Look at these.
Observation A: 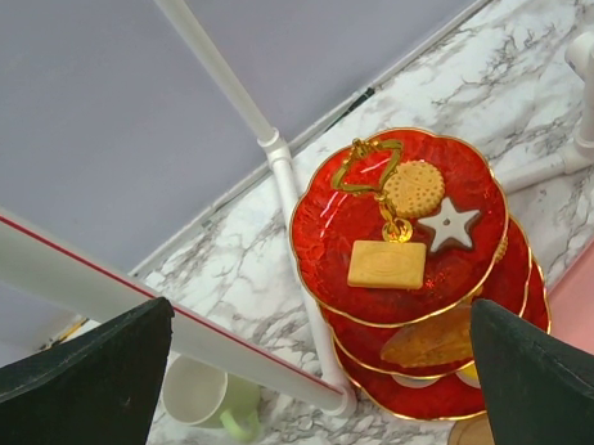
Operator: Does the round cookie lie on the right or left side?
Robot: Right
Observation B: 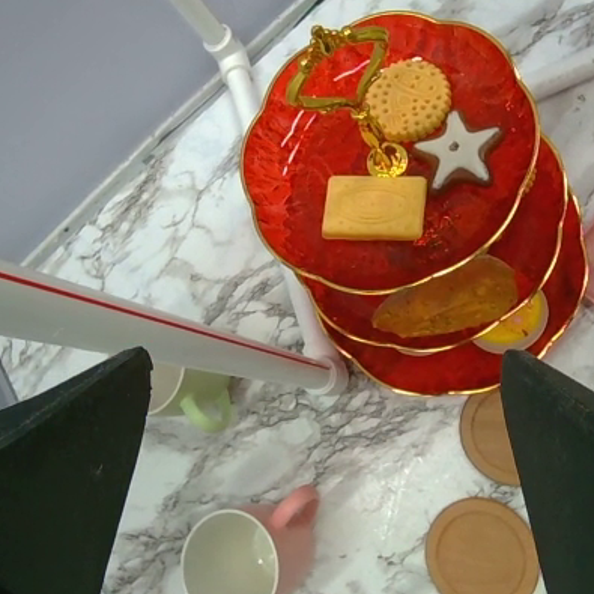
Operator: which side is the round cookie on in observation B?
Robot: Right
